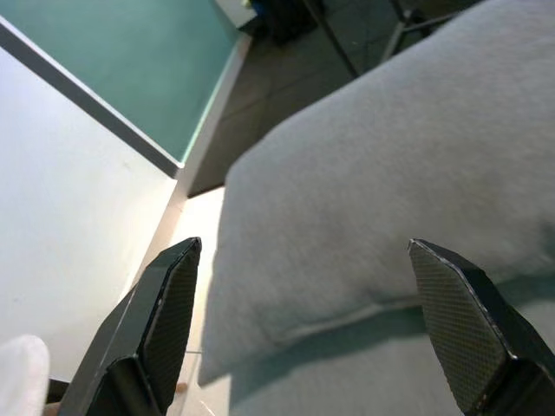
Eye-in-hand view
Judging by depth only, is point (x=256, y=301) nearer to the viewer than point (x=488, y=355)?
No

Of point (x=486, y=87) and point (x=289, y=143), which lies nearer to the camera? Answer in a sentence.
It looks like point (x=486, y=87) is nearer.

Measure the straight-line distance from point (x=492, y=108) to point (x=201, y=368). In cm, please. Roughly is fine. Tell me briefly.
30 cm

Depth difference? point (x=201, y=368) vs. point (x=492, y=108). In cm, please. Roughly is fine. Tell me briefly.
Close to 10 cm.

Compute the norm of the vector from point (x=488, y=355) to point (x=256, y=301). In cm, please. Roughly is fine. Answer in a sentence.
It's about 22 cm.

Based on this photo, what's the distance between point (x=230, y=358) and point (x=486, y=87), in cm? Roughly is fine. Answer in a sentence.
My estimate is 28 cm.

